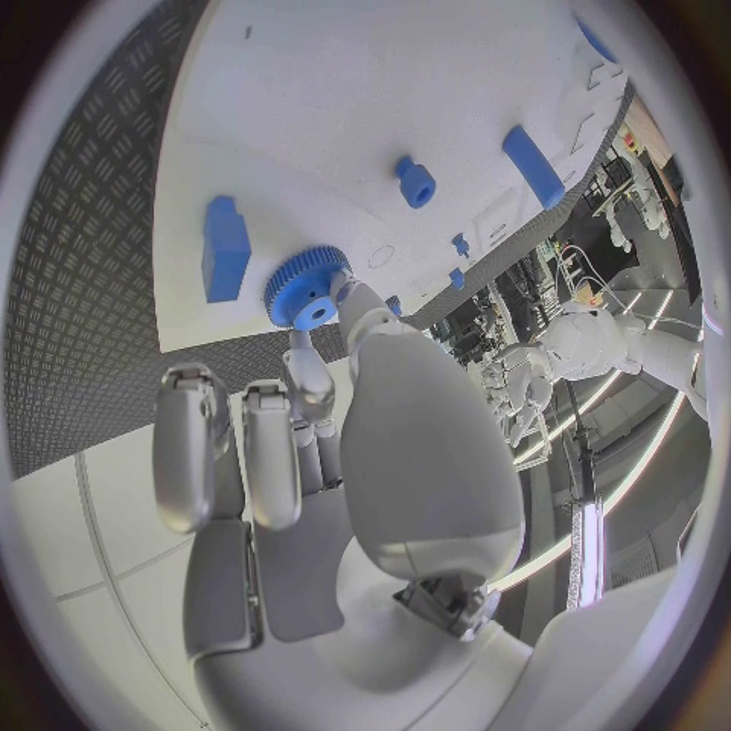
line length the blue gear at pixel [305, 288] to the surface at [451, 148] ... 10.3 centimeters.
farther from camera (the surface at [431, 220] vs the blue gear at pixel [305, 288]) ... The surface at [431, 220].
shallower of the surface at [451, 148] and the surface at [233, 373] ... The surface at [451, 148].
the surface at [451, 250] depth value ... 21.5 centimeters.
